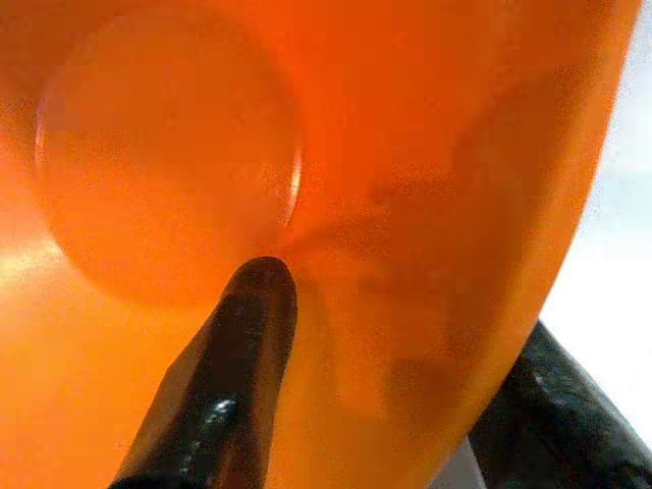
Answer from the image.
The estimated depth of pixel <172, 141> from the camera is 11.5 cm.
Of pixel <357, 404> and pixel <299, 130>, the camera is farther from pixel <299, 130>.
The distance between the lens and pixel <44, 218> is 12.4 cm.
